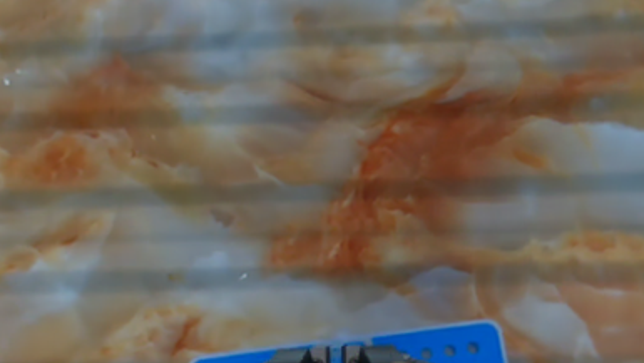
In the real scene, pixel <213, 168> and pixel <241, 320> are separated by 7 cm, point to point.
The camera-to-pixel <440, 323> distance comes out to 33 cm.
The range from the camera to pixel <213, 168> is 36 cm.
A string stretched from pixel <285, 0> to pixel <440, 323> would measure 18 cm.
